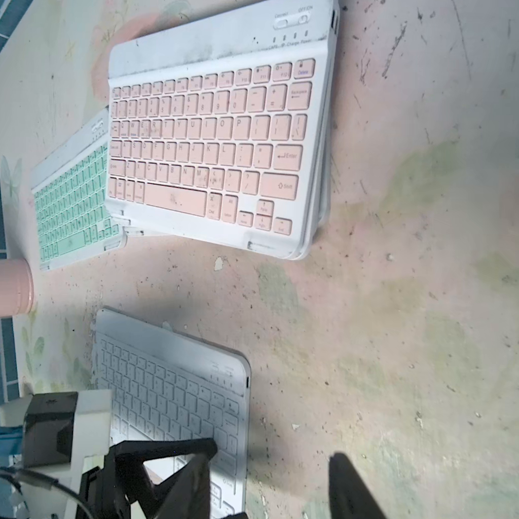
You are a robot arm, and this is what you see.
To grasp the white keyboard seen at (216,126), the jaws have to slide left.
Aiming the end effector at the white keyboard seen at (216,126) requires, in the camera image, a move up.
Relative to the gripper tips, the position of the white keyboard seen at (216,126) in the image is higher.
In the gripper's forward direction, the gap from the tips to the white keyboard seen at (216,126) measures 8.4 in.
